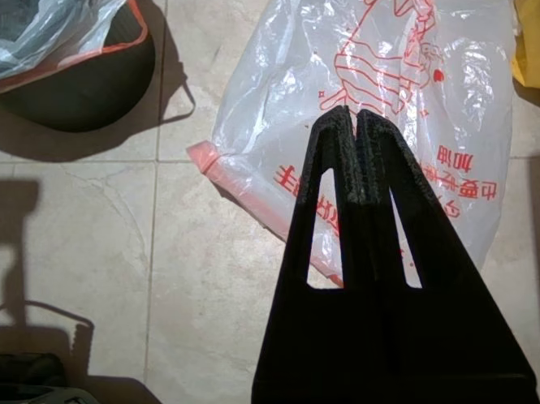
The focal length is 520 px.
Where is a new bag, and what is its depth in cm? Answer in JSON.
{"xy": [376, 40], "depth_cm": 63.1}
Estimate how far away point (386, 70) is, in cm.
62.3
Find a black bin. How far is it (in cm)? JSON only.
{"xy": [92, 89], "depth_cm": 57.7}
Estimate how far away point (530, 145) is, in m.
0.676
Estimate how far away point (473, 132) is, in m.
0.583
